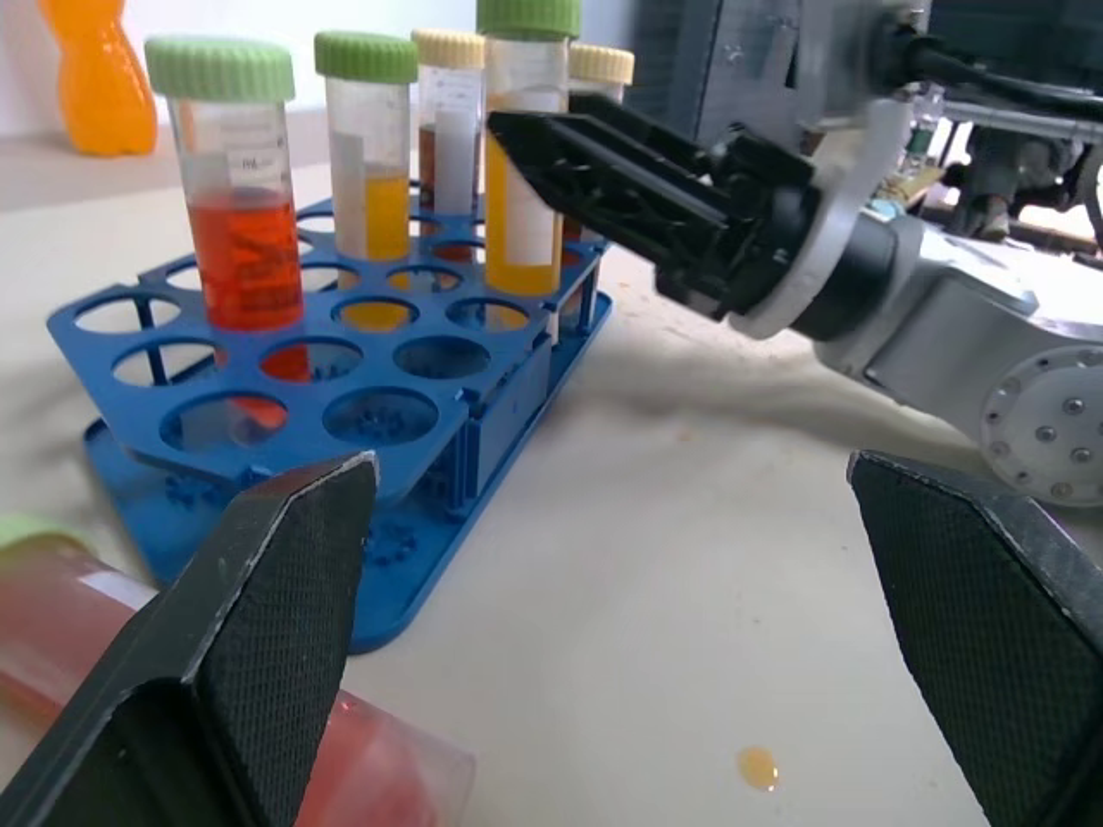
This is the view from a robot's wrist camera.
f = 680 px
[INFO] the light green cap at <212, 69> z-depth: 162 millimetres
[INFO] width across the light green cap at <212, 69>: 15 millimetres
